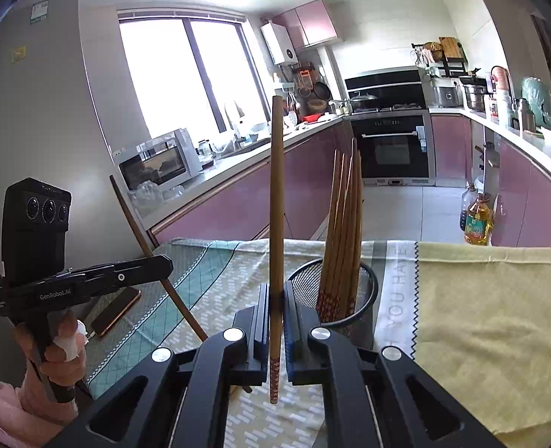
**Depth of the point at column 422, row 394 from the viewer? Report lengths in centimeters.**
4.4 centimeters

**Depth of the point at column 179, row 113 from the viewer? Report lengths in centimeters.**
143.5 centimeters

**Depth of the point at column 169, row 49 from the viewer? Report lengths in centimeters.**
125.4 centimeters

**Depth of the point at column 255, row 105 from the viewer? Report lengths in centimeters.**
214.7 centimeters

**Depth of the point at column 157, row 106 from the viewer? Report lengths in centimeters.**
127.5 centimeters

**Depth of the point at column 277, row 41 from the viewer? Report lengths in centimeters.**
189.0 centimeters

